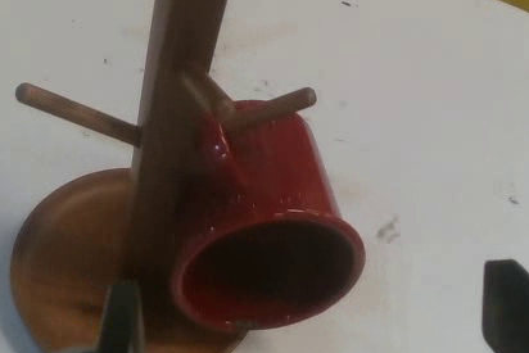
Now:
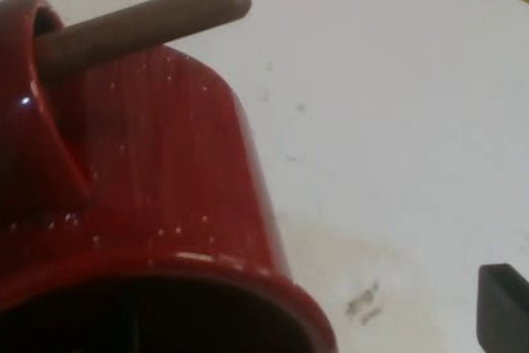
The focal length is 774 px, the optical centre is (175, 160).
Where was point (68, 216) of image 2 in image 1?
[239, 195]
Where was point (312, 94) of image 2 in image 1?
[350, 93]
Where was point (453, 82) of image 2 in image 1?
[451, 75]
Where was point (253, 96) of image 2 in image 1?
hidden
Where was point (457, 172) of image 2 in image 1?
[451, 141]
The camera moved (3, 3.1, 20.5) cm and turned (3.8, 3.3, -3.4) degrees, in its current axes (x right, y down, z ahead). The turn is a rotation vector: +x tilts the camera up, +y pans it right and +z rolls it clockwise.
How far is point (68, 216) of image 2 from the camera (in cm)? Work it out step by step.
Match in image 1: (239, 195)
Lens distortion: small
Without the rotation = (239, 195) rotated by (-3.8, -3.3, 3.4) degrees = (191, 249)
Parallax in x = 191 - 68 = 123 px
Pixels from centre = 191 - 175 = 16 px
Depth = (focal length * move right - pixels from centre * move ahead) / parallax = (774 * 3 - 16 * 20.5) / 123 = (2322 - 328) / 123 = 1994 / 123 = 16.2 cm
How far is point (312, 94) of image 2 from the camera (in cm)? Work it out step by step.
Match in image 1: (350, 93)
Lens distortion: small
Without the rotation = (350, 93) rotated by (-3.8, -3.3, 3.4) degrees = (305, 154)
Parallax in y = 154 - 94 = 60 px
Pixels from centre = 154 - 160 = -6 px
Depth = (focal length * move down - pixels from centre * move ahead) / parallax = (774 * 3.1 - (-6) * 20.5) / 60 = (2399.4 - (-123)) / 60 = 2522.4 / 60 = 42.0 cm
